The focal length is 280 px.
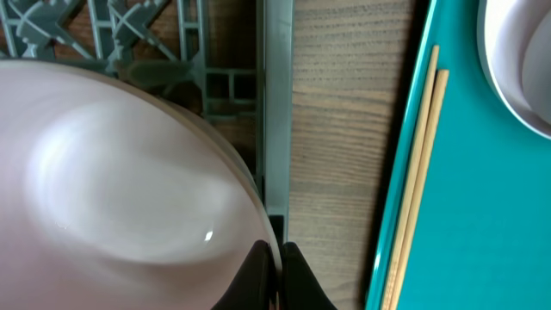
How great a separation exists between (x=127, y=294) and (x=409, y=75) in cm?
21.6

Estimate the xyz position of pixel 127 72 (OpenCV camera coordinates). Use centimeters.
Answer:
(-9.3, -5.2, 17.4)

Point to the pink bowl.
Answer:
(129, 172)

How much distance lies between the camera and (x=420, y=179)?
213 millimetres

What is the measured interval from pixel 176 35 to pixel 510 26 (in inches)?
8.42

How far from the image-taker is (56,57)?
18.2cm

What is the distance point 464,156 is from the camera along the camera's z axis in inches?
8.34

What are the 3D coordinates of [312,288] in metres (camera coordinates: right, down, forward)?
(0.008, 0.030, 0.063)

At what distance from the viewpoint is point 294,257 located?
0.08 m

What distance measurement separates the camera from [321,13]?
7.18 inches

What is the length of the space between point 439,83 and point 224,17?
15.2cm

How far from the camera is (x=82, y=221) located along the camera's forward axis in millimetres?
138

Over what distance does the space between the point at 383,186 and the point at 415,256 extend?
2.92 inches

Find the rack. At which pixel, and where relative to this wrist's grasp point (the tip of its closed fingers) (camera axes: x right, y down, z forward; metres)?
[276, 86], offset (0.001, -0.058, 0.002)

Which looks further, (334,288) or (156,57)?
(334,288)

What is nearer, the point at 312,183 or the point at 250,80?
the point at 250,80

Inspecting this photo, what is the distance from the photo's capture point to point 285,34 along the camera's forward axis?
0.09 meters

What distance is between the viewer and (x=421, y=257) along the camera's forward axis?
24.1 cm
